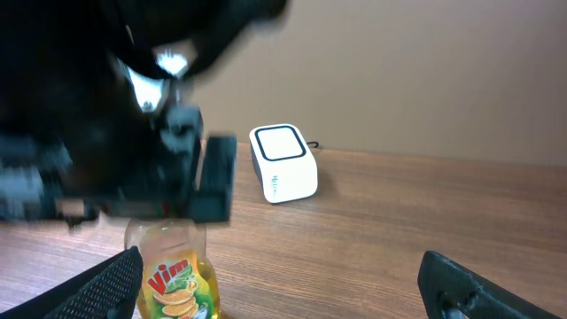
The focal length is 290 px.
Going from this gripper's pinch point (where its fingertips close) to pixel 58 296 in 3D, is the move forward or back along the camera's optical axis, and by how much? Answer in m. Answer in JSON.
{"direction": "back", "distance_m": 0.032}

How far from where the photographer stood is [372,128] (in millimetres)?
595

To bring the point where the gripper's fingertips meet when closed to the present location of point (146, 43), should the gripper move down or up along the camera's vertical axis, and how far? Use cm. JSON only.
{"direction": "up", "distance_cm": 7.4}

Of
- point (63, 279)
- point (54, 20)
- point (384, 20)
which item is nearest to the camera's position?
point (54, 20)

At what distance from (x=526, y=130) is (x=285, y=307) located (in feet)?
1.79

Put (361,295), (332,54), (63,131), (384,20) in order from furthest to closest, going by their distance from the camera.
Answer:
(332,54) → (384,20) → (361,295) → (63,131)

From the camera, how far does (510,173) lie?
51.8 centimetres

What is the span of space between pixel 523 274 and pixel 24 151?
17.43 inches

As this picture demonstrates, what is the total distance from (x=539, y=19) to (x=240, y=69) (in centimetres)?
52.2

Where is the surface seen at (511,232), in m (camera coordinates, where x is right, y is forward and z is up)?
(0.308, 0.379, -0.098)

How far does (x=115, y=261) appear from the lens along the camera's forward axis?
0.265 feet

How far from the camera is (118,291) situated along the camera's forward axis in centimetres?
8.1

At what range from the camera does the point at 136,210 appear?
14.4 cm

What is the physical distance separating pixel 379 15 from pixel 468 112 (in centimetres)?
24.6

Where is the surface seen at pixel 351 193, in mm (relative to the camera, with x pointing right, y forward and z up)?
(117, 476, -57)

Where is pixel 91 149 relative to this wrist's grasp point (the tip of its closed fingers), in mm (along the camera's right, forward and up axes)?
(-78, 23, 39)

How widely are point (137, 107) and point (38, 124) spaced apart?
0.04m

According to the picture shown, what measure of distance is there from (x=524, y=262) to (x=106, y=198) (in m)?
0.43

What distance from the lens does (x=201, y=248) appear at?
0.653 feet

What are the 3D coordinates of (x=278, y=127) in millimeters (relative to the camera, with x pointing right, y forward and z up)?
(-3, 510, 56)

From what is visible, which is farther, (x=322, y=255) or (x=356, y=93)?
(x=356, y=93)

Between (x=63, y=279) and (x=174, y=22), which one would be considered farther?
(x=63, y=279)

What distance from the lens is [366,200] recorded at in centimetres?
45.6

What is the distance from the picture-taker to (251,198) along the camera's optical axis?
0.47 meters

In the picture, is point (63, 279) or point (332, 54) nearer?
point (63, 279)

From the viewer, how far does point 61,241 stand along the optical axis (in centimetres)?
38.5

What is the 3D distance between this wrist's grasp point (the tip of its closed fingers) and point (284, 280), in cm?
24.6
